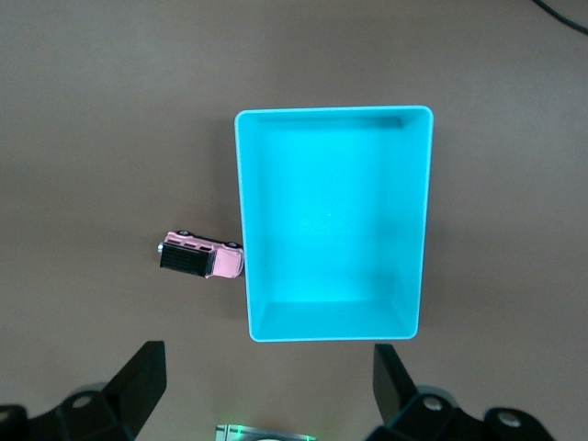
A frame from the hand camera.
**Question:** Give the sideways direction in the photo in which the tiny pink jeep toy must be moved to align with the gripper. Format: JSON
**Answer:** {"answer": "right"}

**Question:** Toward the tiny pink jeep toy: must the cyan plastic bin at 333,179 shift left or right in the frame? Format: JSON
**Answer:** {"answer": "left"}

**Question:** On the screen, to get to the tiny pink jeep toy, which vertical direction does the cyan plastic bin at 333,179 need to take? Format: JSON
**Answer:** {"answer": "down"}

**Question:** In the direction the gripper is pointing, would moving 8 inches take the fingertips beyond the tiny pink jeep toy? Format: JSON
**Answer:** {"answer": false}

